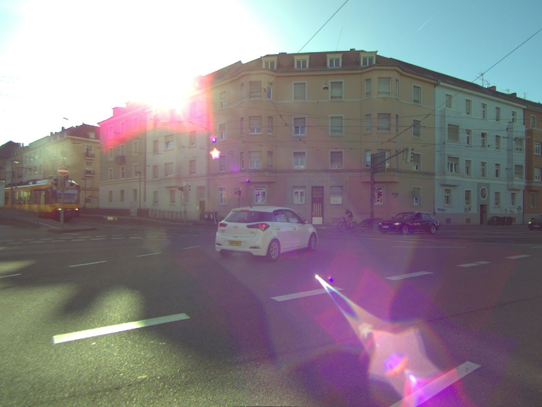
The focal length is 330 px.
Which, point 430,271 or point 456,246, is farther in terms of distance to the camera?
point 456,246

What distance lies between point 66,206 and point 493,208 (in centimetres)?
4717

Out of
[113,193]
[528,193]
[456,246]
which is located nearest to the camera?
[456,246]

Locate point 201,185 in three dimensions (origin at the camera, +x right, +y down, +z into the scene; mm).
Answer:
(-8142, -2049, 38886)

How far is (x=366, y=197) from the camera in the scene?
3314 centimetres

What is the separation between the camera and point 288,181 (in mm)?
33927

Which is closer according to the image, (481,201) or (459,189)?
(459,189)

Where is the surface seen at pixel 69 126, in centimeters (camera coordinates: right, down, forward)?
(-4629, -1691, 7648)

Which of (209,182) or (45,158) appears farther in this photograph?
(45,158)

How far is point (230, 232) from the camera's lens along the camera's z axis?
348 inches

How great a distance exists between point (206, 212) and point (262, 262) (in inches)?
1178

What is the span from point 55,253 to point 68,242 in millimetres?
2794

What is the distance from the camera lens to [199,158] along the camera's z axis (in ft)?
127

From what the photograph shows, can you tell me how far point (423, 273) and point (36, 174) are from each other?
302 feet

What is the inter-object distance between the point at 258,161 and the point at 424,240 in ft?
72.2

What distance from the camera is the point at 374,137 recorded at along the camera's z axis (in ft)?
106

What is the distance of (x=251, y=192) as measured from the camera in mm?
34314

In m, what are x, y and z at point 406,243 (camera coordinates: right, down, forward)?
(5.14, 1.46, 12.66)

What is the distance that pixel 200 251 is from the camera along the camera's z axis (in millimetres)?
9640

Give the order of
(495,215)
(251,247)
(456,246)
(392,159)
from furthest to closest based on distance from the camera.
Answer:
(495,215)
(392,159)
(456,246)
(251,247)

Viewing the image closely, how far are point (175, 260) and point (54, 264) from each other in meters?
2.57

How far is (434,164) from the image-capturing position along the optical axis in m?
36.2

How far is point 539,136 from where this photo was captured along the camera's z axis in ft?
155
